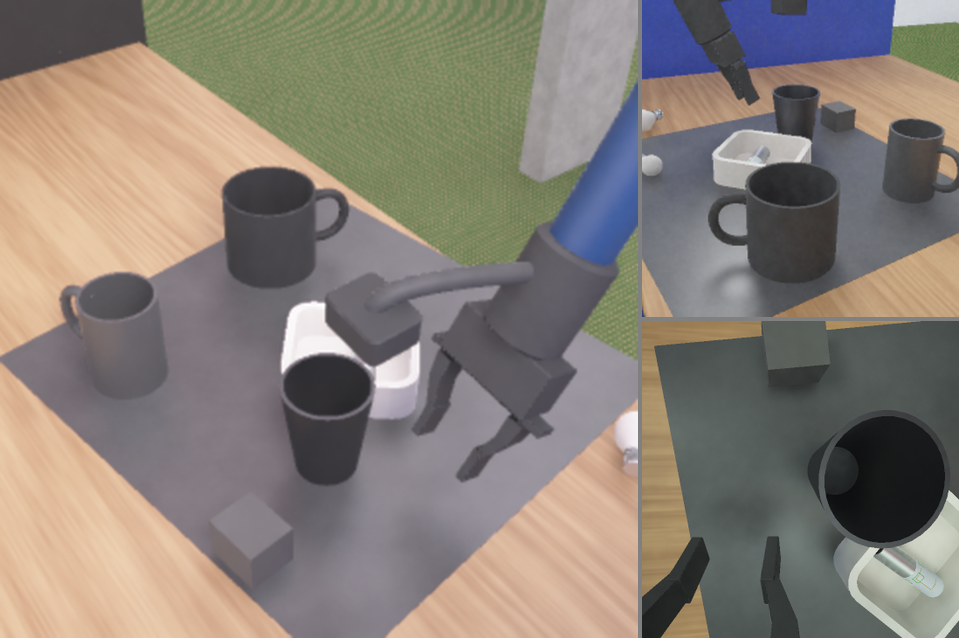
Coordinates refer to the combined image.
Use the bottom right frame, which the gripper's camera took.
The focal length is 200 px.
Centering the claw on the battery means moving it 5 in to the right and 2 in down.
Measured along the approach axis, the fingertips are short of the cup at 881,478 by 2 in.
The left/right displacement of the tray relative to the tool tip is 7 in to the right.
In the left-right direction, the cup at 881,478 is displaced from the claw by 4 in to the right.
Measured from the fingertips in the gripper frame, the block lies 1 in to the right, 5 in up and 3 in forward.
